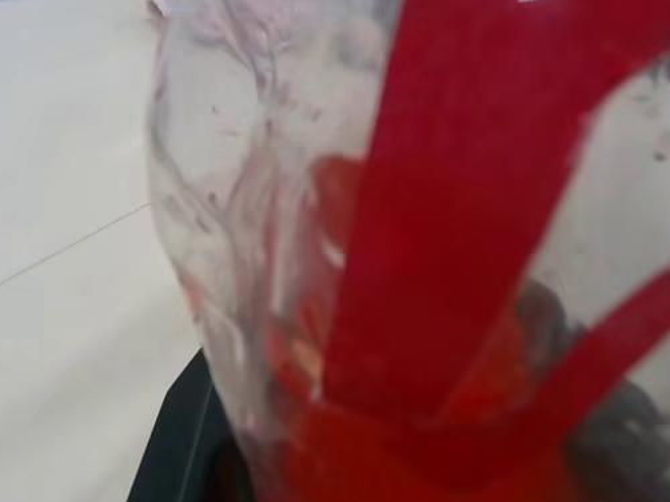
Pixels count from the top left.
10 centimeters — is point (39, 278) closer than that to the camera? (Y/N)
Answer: N
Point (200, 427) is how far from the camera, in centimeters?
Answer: ~6.6 centimeters
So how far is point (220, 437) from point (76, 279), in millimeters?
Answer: ~198 millimeters
